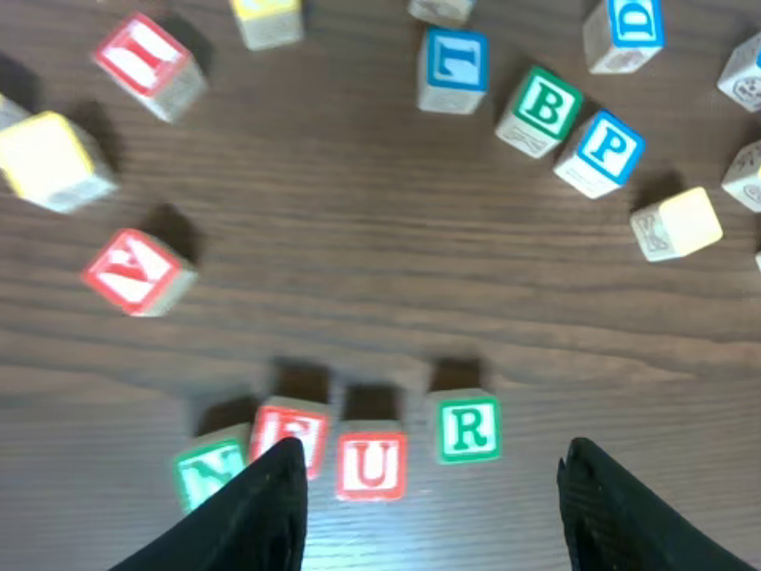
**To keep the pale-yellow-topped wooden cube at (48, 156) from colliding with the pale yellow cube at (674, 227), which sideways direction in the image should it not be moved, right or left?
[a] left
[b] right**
b

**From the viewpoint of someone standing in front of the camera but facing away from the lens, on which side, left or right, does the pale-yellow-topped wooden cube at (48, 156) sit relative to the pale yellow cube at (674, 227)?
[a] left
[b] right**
a

